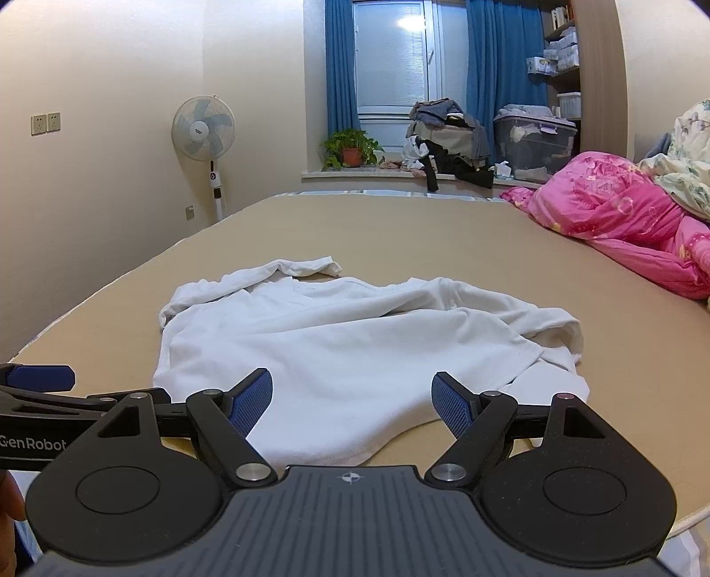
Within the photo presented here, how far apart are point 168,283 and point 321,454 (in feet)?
1.95

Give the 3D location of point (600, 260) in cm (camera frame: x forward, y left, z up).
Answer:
(76.0, -71.5, 10.3)

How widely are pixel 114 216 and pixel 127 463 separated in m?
1.90

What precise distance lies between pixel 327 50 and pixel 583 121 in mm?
1997

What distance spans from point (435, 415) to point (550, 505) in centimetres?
28.9

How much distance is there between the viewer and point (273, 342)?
364mm

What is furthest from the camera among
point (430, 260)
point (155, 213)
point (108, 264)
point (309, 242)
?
point (155, 213)

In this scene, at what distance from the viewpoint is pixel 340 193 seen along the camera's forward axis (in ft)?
5.12

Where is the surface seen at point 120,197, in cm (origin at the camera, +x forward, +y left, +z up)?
(143.6, 126.3, 53.9)

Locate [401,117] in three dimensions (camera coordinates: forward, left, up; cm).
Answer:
(237.3, -39.6, 143.2)

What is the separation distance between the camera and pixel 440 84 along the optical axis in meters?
2.26

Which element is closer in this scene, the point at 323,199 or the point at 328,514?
the point at 328,514

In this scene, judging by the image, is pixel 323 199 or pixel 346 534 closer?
pixel 346 534

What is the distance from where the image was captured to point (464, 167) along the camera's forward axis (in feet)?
6.30

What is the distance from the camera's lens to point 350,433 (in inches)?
10.57

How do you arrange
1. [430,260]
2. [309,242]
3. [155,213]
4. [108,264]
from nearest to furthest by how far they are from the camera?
[430,260], [309,242], [108,264], [155,213]

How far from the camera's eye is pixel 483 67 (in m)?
2.01

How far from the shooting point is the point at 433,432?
1.009 feet

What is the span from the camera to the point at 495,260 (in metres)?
0.74

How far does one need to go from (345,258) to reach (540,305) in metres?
0.43

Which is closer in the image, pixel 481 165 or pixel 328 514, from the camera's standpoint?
pixel 328 514

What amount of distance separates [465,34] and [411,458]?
302.8 centimetres

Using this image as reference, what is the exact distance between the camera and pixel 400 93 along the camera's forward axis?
233.7cm
